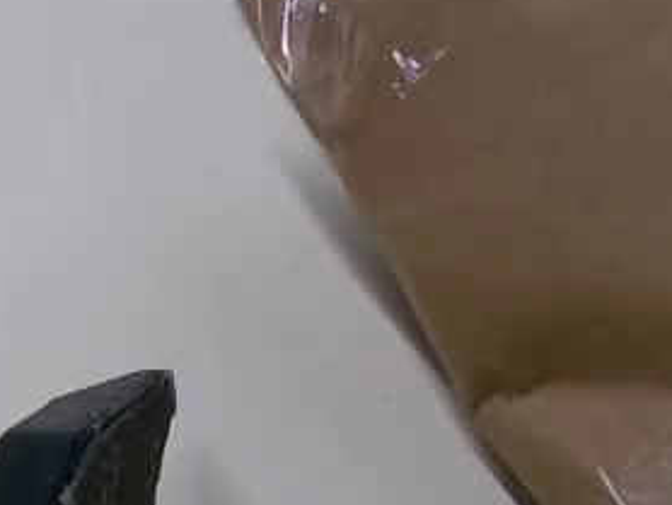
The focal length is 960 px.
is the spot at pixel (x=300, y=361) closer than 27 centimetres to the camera Yes.
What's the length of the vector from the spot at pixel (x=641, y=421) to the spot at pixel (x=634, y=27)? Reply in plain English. distance from the spot at pixel (x=641, y=421) to the spot at pixel (x=634, y=27) is roughly 0.043 metres
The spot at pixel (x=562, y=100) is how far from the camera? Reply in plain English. The z-distance from the camera to the spot at pixel (x=562, y=100) is 0.109 metres.
